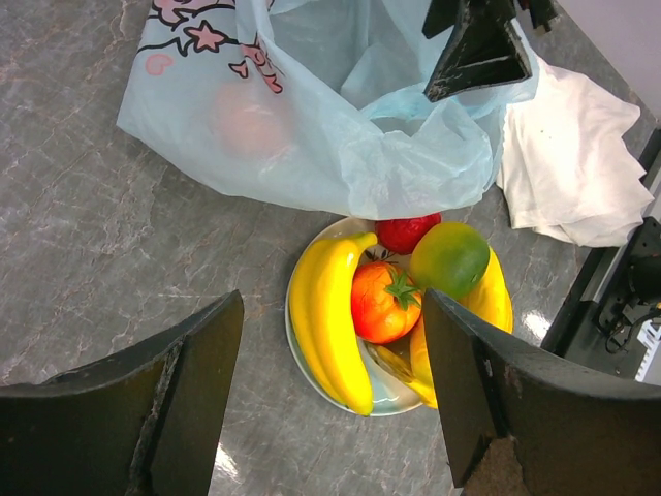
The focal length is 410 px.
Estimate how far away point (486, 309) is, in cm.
38.8
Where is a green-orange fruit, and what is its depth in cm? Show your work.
Location: (448, 264)
Opposite edges: (421, 241), (479, 280)
Apparent size = √((479 − 421)² + (280 − 241)²) = 70 px
Physical size ≈ 6.3 cm
Distance from the camera = focal length × physical size / apparent size = 410 × 6.3 / 70 = 36.9 cm
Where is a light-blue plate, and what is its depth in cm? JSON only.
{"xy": [394, 398], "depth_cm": 41.6}
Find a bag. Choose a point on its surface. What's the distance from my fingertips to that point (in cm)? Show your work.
Where the fingertips would meet: pixel (331, 300), depth ≈ 14.9 cm
Bag: pixel (283, 102), depth ≈ 31.1 cm
Ahead = object depth − fingertip depth = 31.1 − 14.9 = 16.2 cm
Right of the fingertips ≈ -3.9 cm
Down from the fingertips ≈ -13.1 cm
Total distance = √(ahead² + right² + down²) = √(16.2² + (-3.9)² + (-13.1)²) = 21.2 cm
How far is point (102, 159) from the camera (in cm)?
36.4
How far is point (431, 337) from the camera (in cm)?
13.6
